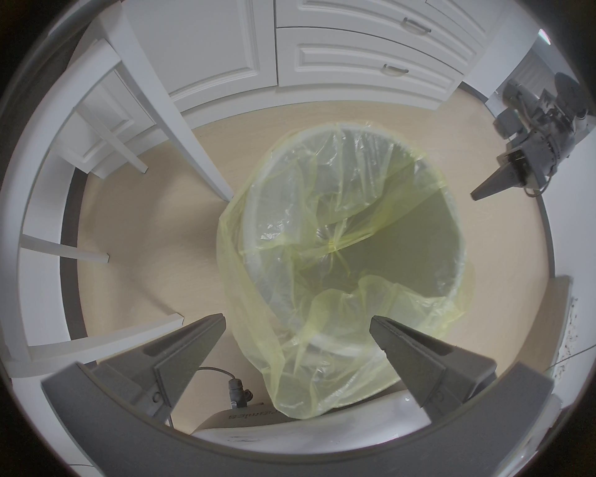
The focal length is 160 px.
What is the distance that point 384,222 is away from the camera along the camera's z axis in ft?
0.741

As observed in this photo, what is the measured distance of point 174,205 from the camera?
372mm

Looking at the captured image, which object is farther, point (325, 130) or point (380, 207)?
point (380, 207)

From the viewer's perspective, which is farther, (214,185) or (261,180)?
(214,185)

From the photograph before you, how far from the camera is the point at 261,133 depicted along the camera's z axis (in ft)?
1.398

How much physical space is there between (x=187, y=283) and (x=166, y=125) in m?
0.335

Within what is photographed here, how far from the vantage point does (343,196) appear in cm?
19.5

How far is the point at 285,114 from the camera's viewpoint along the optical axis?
0.445 m

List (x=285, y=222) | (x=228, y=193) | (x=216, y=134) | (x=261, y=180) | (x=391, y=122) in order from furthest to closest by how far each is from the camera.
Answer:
(x=391, y=122)
(x=216, y=134)
(x=228, y=193)
(x=285, y=222)
(x=261, y=180)

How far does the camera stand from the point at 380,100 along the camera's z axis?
47.6 cm

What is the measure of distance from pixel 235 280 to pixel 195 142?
0.729 feet

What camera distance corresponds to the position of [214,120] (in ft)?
1.411

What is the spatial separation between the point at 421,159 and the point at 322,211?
13.9cm

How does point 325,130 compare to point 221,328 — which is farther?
point 325,130

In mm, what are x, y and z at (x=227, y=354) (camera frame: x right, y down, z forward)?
(-167, 272, 309)

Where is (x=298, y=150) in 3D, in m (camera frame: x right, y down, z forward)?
(0.000, -0.084, 0.141)

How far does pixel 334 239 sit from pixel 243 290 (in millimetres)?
205

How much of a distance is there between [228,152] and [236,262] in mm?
427

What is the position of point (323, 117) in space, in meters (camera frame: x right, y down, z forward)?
(0.085, -0.399, 0.448)

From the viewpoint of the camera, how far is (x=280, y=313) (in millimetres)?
110

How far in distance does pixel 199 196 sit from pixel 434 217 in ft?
1.596

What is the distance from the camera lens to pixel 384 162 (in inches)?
6.45

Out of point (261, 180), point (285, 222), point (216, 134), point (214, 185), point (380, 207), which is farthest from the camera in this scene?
point (216, 134)
